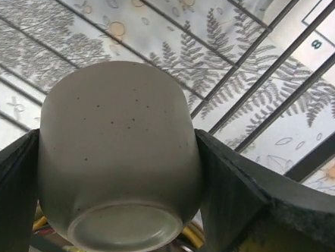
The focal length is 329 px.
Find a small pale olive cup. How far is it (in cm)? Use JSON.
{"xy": [117, 169], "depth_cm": 10.0}
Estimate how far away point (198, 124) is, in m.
0.258
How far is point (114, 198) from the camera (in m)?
0.098
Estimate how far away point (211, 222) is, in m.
0.110
